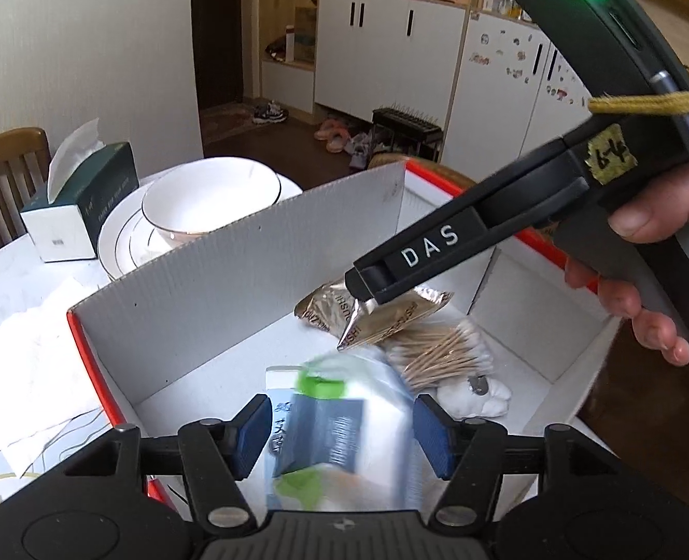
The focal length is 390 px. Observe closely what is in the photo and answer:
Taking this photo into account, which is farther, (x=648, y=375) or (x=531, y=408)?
(x=648, y=375)

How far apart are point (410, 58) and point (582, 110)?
902 mm

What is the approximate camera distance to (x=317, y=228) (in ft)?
0.945

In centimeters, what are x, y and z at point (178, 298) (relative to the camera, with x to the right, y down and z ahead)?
(-10.5, 1.0, 22.9)

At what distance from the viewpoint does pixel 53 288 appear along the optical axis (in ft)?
1.069

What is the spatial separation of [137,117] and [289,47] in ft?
5.904

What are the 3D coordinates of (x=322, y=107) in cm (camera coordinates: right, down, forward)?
(-14.6, -117.9, 246.9)

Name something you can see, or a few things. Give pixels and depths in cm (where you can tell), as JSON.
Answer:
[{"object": "blurred white packet", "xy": [332, 431]}, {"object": "box", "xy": [254, 254], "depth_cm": 25.8}]

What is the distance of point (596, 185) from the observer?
100 millimetres

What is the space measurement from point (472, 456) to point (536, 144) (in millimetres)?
1794

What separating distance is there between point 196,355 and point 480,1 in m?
1.914

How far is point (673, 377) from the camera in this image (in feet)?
4.058

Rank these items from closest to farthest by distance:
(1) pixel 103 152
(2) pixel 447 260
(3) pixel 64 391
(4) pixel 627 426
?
(2) pixel 447 260, (3) pixel 64 391, (1) pixel 103 152, (4) pixel 627 426

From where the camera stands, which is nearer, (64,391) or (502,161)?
(64,391)

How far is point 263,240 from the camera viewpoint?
0.257 meters

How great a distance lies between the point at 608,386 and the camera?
1197 millimetres

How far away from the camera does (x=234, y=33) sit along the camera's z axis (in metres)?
2.445

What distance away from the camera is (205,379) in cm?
27.0
